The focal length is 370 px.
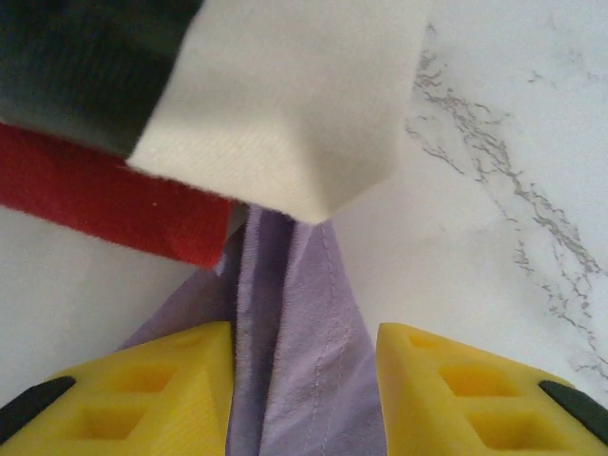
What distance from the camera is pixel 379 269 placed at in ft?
0.351

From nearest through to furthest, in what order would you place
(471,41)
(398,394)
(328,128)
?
(328,128), (398,394), (471,41)

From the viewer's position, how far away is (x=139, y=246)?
6.8 centimetres

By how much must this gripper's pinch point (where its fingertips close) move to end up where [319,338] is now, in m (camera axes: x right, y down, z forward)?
(0.004, 0.000, 0.003)

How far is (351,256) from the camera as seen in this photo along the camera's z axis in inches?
4.11

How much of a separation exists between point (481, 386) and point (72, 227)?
82 mm

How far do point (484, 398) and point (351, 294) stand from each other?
48mm

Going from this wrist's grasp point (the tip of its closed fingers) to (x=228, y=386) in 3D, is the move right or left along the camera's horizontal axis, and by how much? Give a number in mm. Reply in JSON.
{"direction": "left", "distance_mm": 19}

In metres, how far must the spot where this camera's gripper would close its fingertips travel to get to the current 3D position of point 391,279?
0.031

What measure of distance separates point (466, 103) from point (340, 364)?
3.26 inches

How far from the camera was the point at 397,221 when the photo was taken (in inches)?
4.20

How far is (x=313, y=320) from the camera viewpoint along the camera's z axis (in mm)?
96

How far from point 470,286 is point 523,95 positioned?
2.37 inches

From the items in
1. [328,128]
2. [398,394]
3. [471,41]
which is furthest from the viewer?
[471,41]

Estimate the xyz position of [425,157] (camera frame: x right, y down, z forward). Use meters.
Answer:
(0.035, -0.020, 0.106)

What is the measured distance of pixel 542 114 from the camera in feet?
0.374

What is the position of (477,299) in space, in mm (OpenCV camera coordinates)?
(55, 23, 116)

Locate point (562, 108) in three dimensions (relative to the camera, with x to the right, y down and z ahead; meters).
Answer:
(0.082, -0.037, 0.115)

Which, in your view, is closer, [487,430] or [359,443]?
[487,430]

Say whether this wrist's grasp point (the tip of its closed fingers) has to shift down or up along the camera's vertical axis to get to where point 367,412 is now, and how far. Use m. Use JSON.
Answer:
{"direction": "down", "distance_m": 0.025}

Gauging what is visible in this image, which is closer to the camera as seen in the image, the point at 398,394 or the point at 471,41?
the point at 398,394

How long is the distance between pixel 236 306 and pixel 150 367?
2.7 cm

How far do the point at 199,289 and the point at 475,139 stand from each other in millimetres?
89

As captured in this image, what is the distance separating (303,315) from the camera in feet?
0.311

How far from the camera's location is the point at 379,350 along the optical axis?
92 millimetres

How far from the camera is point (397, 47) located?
0.132 feet

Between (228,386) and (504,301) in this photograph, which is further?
(504,301)
